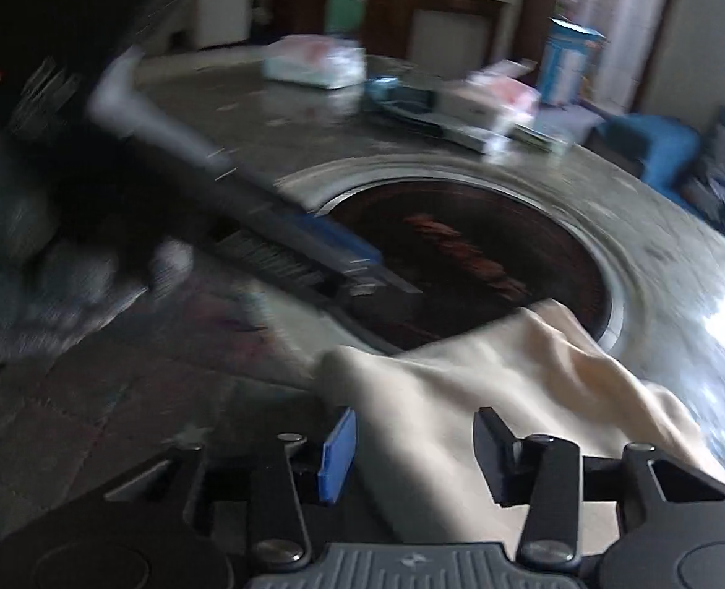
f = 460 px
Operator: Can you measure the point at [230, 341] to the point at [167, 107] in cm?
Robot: 41 centimeters
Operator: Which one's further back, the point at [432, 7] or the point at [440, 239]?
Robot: the point at [432, 7]
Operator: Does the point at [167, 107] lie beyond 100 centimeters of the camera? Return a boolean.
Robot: false
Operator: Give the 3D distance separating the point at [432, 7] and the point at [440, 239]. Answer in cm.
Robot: 212 centimeters
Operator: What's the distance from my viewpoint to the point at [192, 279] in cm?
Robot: 27 centimeters
